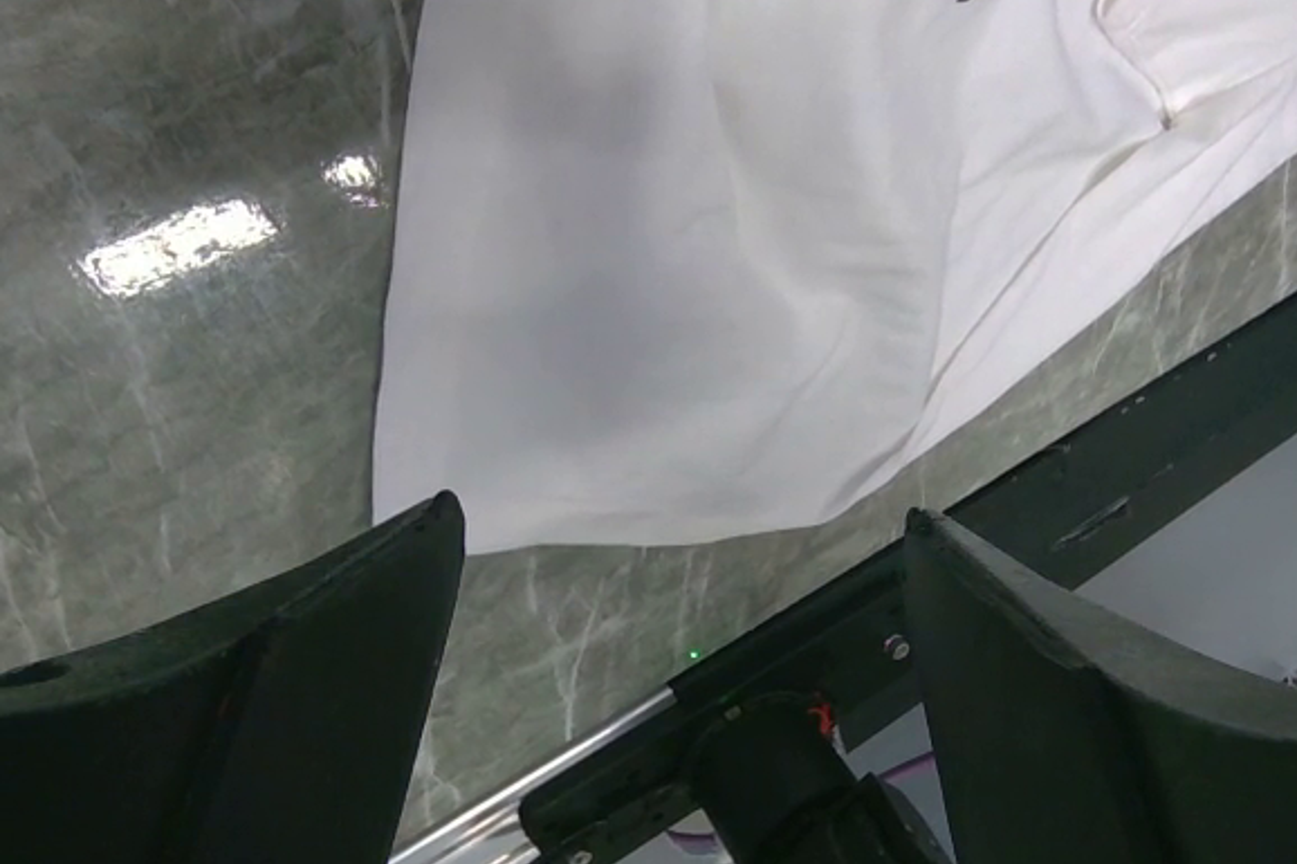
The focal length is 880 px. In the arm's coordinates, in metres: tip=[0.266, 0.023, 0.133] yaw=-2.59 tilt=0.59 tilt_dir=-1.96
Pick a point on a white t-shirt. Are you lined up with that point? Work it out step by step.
White t-shirt: pixel (676, 214)
Spot straight below the gripper: (482, 274)
Offset right in the image ≈ 0.061 m
Offset up in the image ≈ 0.008 m
Image right, in the arm's axes = (cos(yaw), sin(yaw)) = (cos(-2.59), sin(-2.59)) = (-0.852, -0.524)
Image up, in the arm's axes = (-sin(yaw), cos(yaw)) = (0.524, -0.852)
Move = offset right × image right + offset up × image up = 0.061 × (-0.852, -0.524) + 0.008 × (0.524, -0.852) = (-0.048, -0.039) m
Target = tip + move = (0.266, 0.023) + (-0.048, -0.039) = (0.218, -0.016) m
Distance to move = √((-0.048)² + (-0.039)²) = 0.062 m
Lined up (within 0.02 m)? 0.062 ≥ 0.02, so no
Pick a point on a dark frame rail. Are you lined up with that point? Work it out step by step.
Dark frame rail: pixel (1123, 485)
Spot straight below the gripper: (482, 274)
Offset right in the image ≈ 0.329 m
Offset up in the image ≈ -0.184 m
Image right, in the arm's axes = (cos(yaw), sin(yaw)) = (cos(-2.59), sin(-2.59)) = (-0.852, -0.524)
Image up, in the arm's axes = (-sin(yaw), cos(yaw)) = (0.524, -0.852)
Move = offset right × image right + offset up × image up = 0.329 × (-0.852, -0.524) + (-0.184) × (0.524, -0.852) = (-0.377, -0.016) m
Target = tip + move = (0.266, 0.023) + (-0.377, -0.016) = (-0.111, 0.007) m
Distance to move = √((-0.377)² + (-0.016)²) = 0.377 m
Lined up (within 0.02 m)? 0.377 ≥ 0.02, so no
